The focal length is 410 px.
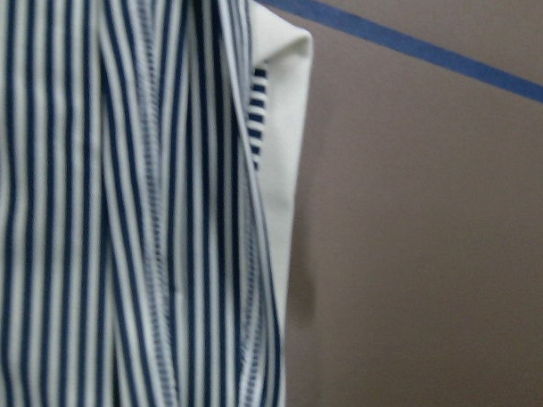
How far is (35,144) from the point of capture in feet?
0.475

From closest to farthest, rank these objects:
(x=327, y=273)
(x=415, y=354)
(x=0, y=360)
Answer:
1. (x=0, y=360)
2. (x=327, y=273)
3. (x=415, y=354)

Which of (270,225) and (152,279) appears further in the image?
(270,225)

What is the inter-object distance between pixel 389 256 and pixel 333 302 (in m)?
0.038

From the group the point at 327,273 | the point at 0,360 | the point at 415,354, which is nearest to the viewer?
the point at 0,360

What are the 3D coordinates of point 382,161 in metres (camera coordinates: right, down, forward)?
(0.056, -0.021, 0.208)

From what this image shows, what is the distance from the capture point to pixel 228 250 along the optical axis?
0.557ft

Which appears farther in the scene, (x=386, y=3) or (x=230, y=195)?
(x=386, y=3)

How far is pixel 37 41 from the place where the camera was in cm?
14.5

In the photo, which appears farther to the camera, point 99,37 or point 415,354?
point 415,354

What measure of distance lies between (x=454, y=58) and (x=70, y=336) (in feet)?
0.739

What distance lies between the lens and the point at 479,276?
23.4 cm

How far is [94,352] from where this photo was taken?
0.507ft

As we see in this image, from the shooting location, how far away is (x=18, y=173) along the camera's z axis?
0.144 metres

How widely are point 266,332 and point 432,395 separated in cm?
11.5

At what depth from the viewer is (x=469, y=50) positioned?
0.225 metres

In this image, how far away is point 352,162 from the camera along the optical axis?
20.2 cm

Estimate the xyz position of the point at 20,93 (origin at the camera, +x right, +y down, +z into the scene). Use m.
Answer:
(-0.088, -0.039, 0.143)

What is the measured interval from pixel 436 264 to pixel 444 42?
119 mm

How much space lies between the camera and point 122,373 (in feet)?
0.510

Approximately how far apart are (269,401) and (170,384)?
1.67 inches

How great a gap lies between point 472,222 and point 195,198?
15.7 cm

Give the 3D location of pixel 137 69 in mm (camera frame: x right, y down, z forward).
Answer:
(-50, -50, 154)
